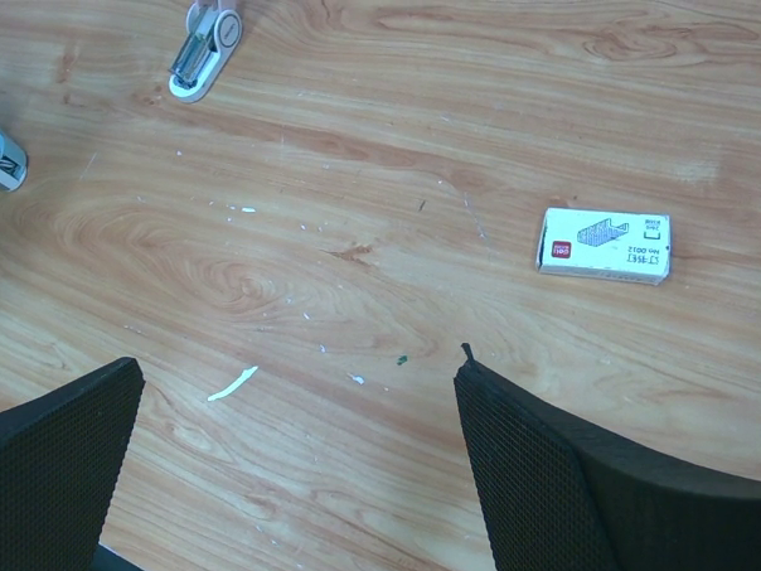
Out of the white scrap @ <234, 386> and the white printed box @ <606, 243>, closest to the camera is the white printed box.
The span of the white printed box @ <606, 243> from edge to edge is 3.3 centimetres.
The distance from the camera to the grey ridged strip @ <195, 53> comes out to 35.8 centimetres.
